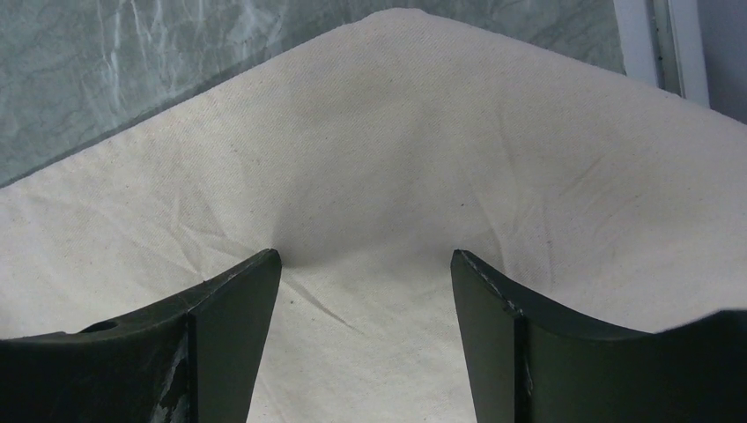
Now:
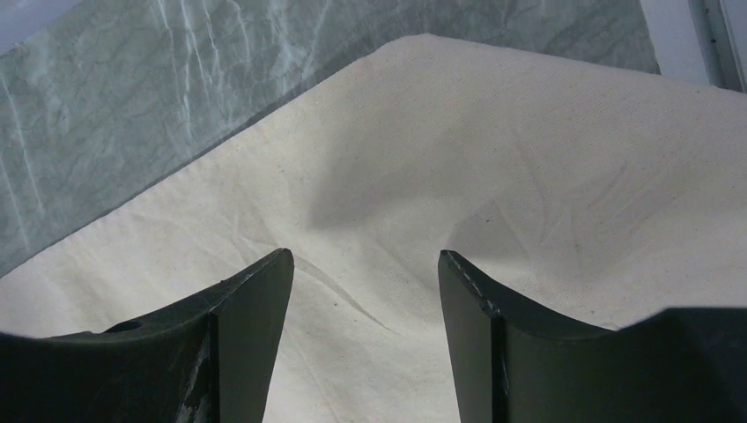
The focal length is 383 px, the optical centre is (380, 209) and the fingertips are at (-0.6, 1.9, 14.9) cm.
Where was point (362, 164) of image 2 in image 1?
[333, 145]
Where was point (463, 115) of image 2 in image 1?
[452, 97]
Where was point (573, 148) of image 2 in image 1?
[553, 140]
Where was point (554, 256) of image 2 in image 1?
[527, 252]
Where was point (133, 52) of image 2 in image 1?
out of view
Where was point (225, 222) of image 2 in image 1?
[162, 208]
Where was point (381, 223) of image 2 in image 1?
[350, 211]
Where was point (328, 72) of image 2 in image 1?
[299, 42]
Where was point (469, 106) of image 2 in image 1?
[456, 89]
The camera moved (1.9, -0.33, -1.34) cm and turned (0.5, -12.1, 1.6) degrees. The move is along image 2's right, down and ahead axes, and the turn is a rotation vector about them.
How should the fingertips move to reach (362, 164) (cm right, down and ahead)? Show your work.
In image 1: (333, 145)
Lens distortion: small
With the camera's turn undone = (333, 145) rotated by (-0.5, 12.1, -1.6) degrees = (412, 149)
Shift in x = 412 − 362 = 50 px
Pixels from centre = 412 − 380 = 32 px
Depth = (focal length × move right − pixels from centre × move ahead) / shift = (383 × 1.9 − 32 × (-1.34)) / 50 = (727.7 − (-42.88)) / 50 = 770.58 / 50 = 15.4 cm
Right of the camera = (x − centre x) × depth / focal length = (362 − 380) × 15.4 / 383 = -0.7 cm
Down from the camera = (y − centre y) × depth / focal length = (164 − 209) × 15.4 / 383 = -1.8 cm
From the fingertips = (right, down, depth) − fingertips = (-0.7, -1.8, 15.4) − (-0.6, 1.9, 14.9) = (-0.1, -3.7, 0.5) cm
Between the fingers? no
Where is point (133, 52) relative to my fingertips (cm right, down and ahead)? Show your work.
In image 1: out of view, so can't triangulate
Estimated depth ≈ 16.8 cm
Right of the camera ≈ -11.0 cm
Down from the camera ≈ -7.0 cm
From the fingertips = (right, down, depth) − fingertips = (-11.0, -7.0, 16.8) − (-0.6, 1.9, 14.9) = (-10.4, -8.9, 1.9) cm
Between the fingers? no
